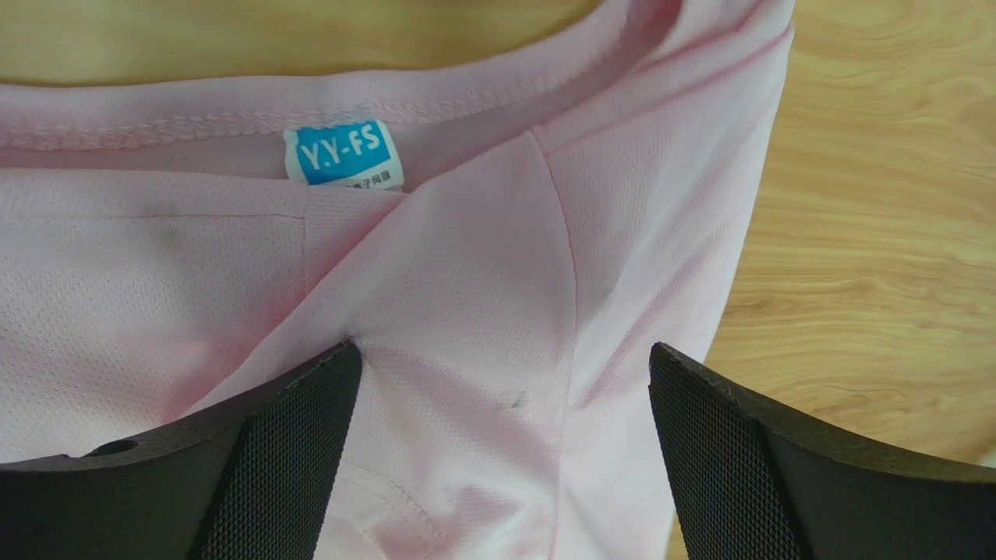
- Is the pink t-shirt @ <503, 278> found to the left or right of the small blue neck label @ <340, 156> in this wrist-cam image? Format: JSON
- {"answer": "right"}
- Should the small blue neck label @ <340, 156> go down or up in the frame in order to reach the pink t-shirt @ <503, 278>? Format: JSON
- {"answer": "down"}
